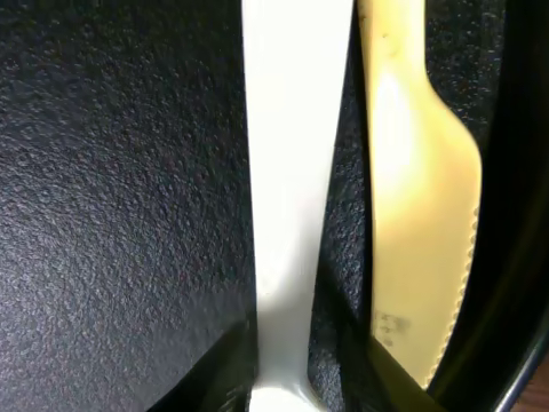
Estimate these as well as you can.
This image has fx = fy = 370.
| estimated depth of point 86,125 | 87 millimetres. |
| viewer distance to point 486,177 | 77 millimetres. |
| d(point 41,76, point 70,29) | 12 millimetres. |
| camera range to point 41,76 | 85 millimetres. |
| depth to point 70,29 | 82 millimetres. |
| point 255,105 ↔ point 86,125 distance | 40 millimetres. |
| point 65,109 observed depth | 86 millimetres. |
